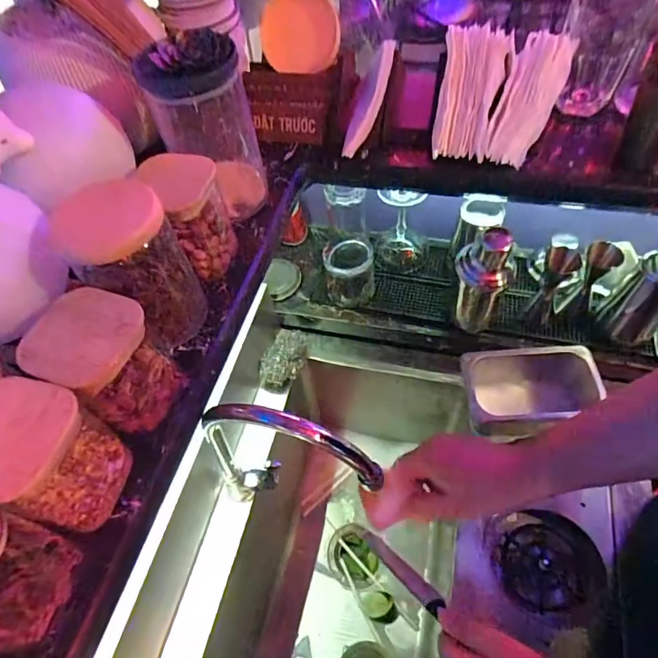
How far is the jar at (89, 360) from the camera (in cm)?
39.3
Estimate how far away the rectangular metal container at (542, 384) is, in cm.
65.7
